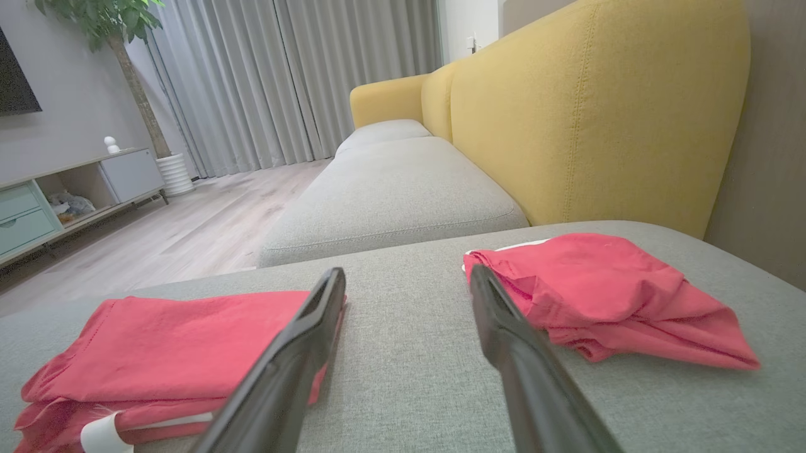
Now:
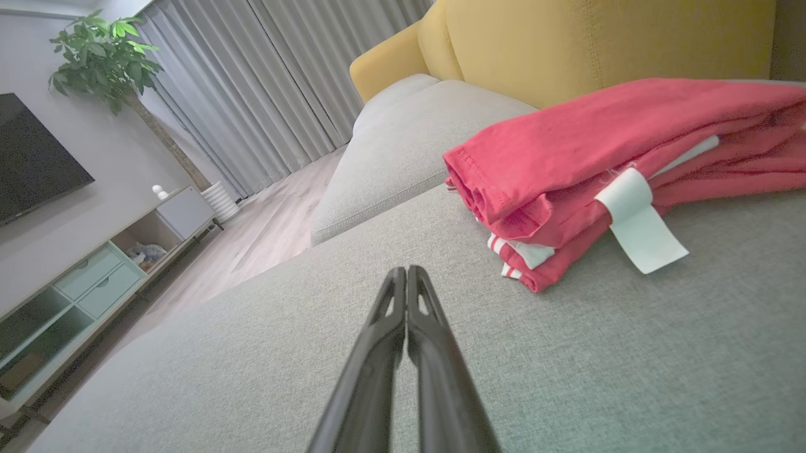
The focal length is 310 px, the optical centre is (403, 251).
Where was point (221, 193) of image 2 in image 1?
[179, 166]
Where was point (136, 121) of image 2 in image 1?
[113, 65]
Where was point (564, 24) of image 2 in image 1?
[552, 136]
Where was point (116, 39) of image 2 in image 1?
out of view
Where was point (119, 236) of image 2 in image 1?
[47, 178]
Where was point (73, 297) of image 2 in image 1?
out of view
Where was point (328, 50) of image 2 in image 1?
[335, 68]
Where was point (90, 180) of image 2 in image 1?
[36, 109]
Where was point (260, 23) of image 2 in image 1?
[277, 20]
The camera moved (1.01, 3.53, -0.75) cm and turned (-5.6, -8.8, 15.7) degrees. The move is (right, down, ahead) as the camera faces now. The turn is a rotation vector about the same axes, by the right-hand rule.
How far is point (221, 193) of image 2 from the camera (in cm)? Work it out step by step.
Same point in image 1: (179, 166)
Lens distortion: small
With the camera's turn undone = (179, 166) rotated by (5.6, 8.8, -15.7) degrees = (224, 196)
Shift in x = 224 - 221 = 3 px, too small to triangulate
Depth by eye ~ 311.0 cm
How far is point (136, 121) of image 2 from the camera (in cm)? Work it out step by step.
Same point in image 1: (113, 65)
Lens distortion: too large to triangulate
Depth by eye ~ 288.4 cm
